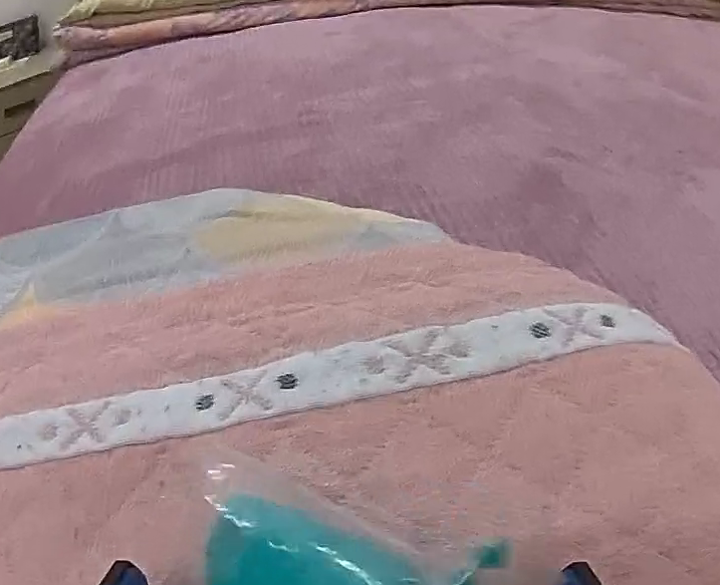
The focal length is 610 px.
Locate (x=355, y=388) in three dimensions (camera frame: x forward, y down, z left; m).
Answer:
(0.152, 0.024, 0.001)

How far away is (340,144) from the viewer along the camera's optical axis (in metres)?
0.690

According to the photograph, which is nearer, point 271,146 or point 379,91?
point 271,146

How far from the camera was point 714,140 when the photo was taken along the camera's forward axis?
2.309ft

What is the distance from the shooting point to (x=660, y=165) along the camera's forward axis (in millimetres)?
637

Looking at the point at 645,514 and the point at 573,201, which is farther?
the point at 573,201

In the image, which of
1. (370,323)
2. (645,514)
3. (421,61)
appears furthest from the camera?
(421,61)

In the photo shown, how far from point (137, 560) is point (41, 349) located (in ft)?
0.290

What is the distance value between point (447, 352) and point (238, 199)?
11.5 cm

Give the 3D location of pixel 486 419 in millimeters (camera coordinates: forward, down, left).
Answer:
(143, 30, -30)

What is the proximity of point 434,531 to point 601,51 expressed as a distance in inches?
42.12

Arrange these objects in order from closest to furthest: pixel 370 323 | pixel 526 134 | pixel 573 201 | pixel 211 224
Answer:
pixel 370 323 < pixel 211 224 < pixel 573 201 < pixel 526 134

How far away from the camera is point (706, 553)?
11.3 centimetres

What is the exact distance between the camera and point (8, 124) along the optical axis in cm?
159.2

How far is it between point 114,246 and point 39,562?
127 millimetres

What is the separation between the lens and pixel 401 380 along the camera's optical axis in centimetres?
15.2

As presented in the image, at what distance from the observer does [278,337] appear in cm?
16.8

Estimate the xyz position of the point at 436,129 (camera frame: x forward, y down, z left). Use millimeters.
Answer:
(709, -196, -89)

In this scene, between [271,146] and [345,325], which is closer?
[345,325]

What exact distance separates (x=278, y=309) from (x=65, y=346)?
2.73 inches

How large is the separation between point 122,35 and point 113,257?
1.129 metres

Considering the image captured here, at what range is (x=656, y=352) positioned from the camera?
6.19 inches

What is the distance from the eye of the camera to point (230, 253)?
205 millimetres
